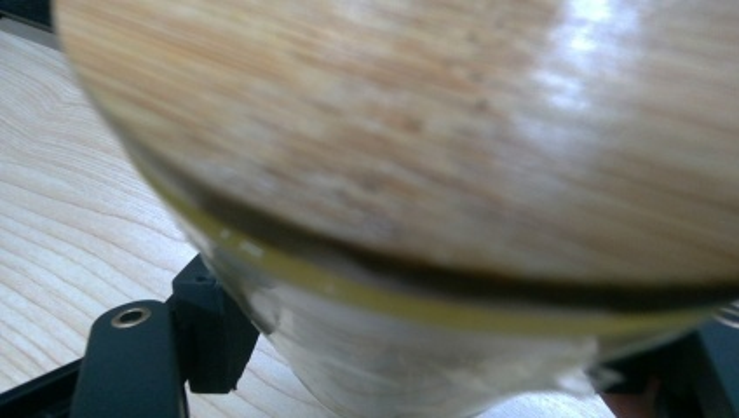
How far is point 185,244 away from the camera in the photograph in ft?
0.61

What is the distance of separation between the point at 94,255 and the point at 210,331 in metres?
0.15

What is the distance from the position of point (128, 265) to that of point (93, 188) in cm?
5.7

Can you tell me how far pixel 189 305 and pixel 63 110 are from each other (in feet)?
0.81

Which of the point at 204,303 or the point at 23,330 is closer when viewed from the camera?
the point at 204,303

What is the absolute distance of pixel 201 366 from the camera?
0.07 meters

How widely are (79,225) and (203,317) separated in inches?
6.78

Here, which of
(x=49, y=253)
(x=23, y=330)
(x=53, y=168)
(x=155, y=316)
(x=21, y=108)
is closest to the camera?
(x=155, y=316)

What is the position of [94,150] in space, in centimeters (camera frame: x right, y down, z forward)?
(-16.0, -3.4, 22.0)

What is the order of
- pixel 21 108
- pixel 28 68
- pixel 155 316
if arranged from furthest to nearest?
pixel 28 68 > pixel 21 108 > pixel 155 316

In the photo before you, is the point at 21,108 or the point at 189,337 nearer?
the point at 189,337

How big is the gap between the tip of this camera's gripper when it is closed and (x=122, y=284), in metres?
0.14

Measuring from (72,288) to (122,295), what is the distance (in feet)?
0.08

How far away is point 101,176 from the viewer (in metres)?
0.21

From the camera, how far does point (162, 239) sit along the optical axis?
188 millimetres

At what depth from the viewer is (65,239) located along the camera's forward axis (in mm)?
188

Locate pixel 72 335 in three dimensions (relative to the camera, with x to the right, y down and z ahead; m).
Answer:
(-0.128, 0.055, 0.162)

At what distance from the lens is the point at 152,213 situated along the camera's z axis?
19.6 cm

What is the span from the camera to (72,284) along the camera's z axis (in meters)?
0.17

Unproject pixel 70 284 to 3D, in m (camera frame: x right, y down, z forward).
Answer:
(-0.138, 0.035, 0.174)

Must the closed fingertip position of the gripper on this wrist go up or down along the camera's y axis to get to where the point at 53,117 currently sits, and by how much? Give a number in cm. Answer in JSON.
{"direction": "up", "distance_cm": 6.3}

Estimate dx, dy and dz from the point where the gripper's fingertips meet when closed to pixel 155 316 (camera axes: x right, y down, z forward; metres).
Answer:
(-0.045, 0.012, -0.049)

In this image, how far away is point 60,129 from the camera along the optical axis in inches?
9.00

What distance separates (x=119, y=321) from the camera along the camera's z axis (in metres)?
0.06

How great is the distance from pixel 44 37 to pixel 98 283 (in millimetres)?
225

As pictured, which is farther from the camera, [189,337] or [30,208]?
[30,208]

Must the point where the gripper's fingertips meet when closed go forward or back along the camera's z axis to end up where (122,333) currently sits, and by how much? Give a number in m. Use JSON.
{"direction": "back", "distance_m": 0.054}
